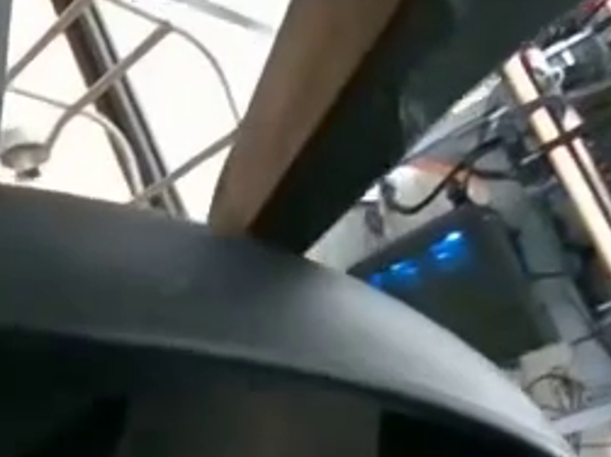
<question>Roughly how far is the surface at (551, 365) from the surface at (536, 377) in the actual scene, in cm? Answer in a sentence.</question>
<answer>The surface at (551, 365) and the surface at (536, 377) sit about 5.6cm from each other.</answer>
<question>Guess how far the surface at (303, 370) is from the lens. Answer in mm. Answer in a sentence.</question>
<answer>The distance from the camera to the surface at (303, 370) is 63mm.</answer>
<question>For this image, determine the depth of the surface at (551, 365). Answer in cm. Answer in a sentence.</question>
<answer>The distance from the camera to the surface at (551, 365) is 246.0cm.</answer>
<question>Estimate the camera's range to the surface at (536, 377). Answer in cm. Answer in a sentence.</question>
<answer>The depth of the surface at (536, 377) is 247.6cm.</answer>
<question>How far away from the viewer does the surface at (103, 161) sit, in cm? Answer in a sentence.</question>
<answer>Relative to the camera, the surface at (103, 161) sits at a depth of 46.2cm.</answer>
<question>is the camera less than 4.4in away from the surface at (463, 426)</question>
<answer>yes</answer>
